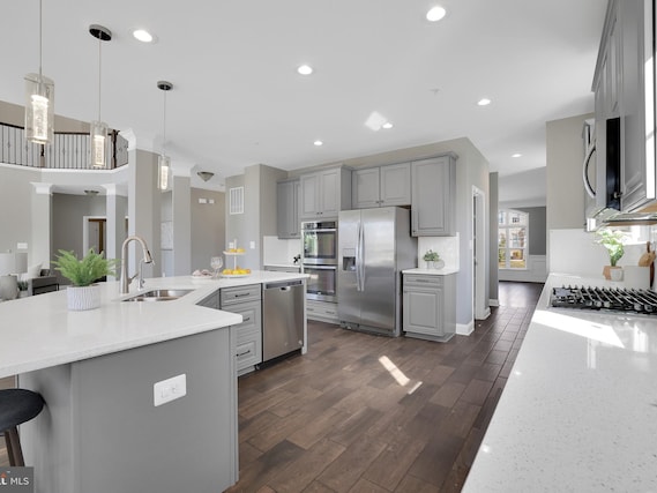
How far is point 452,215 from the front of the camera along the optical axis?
163 inches

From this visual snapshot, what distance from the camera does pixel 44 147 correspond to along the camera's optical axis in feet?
25.4

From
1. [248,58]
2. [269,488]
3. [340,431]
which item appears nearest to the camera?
[269,488]

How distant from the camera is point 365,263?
14.0 ft

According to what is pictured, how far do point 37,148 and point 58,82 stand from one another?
6.63 m

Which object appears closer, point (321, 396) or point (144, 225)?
point (321, 396)

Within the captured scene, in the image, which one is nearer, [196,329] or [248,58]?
[196,329]

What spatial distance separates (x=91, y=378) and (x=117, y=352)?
0.34 ft

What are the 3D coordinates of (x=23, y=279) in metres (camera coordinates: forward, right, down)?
(5.80, -5.62, 0.62)

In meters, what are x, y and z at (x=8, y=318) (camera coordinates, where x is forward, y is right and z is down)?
(1.42, -1.44, 0.32)

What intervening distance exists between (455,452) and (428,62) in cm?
275

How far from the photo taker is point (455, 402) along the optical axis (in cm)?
245

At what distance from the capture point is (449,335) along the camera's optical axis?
4.12m

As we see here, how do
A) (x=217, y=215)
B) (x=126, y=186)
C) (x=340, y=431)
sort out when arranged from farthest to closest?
(x=217, y=215) → (x=126, y=186) → (x=340, y=431)

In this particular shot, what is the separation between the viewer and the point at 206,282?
9.34ft

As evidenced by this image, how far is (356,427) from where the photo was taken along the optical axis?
2113 mm

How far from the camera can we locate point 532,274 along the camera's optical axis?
10.2 m

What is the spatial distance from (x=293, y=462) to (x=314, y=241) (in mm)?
3403

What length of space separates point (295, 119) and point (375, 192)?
5.30 feet

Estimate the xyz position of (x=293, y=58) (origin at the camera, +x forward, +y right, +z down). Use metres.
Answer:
(2.49, -0.27, -1.47)

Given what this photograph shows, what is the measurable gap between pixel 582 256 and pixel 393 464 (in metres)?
3.07

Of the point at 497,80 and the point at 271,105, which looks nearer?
the point at 497,80

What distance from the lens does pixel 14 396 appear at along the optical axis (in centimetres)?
116
